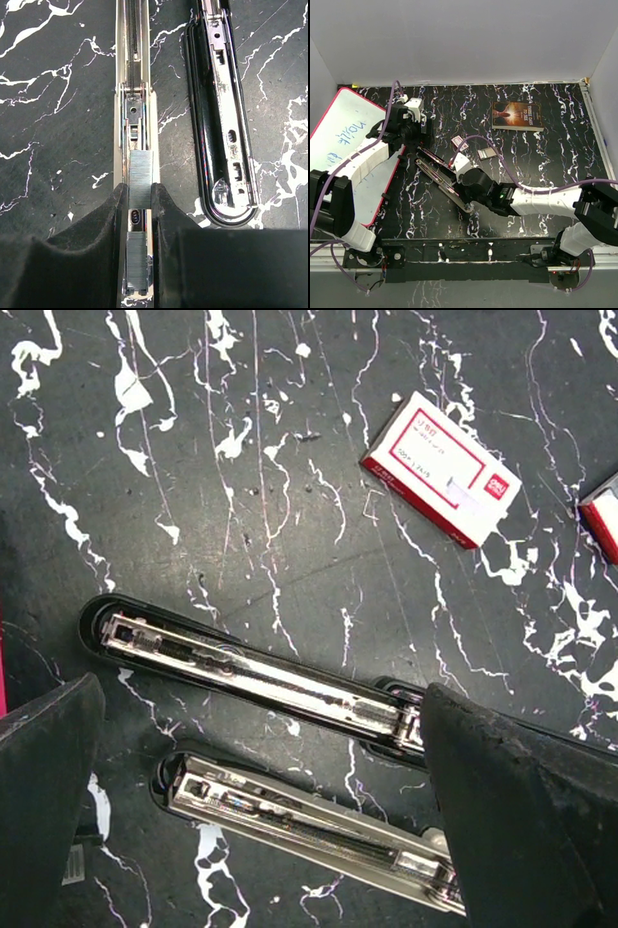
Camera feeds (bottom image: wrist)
Question: Please report the left/right offset of the closed red-and-white staple box at x=438, y=468 from the gripper. [m] Answer in a sentence.
Answer: The lateral offset of the closed red-and-white staple box at x=438, y=468 from the gripper fingertips is 0.082 meters right.

Question: Would a 0.2 meters advance of the TCP along its approach vector fall short of the closed red-and-white staple box at x=438, y=468? True or false?
Answer: false

